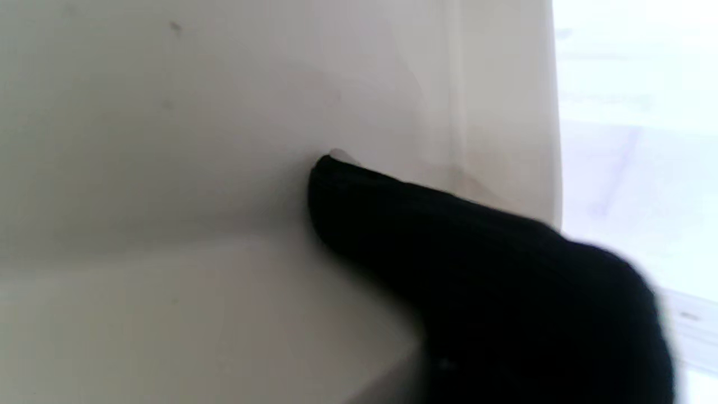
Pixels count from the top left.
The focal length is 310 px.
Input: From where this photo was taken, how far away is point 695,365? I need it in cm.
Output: 17.9 centimeters.
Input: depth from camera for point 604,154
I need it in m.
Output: 0.165 meters.
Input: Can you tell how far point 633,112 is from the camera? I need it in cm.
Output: 15.2 centimeters.
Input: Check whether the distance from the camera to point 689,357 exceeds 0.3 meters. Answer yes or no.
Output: No.
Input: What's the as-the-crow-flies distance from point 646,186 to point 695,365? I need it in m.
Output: 0.120 meters.
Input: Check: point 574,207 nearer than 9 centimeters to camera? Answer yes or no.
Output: No.
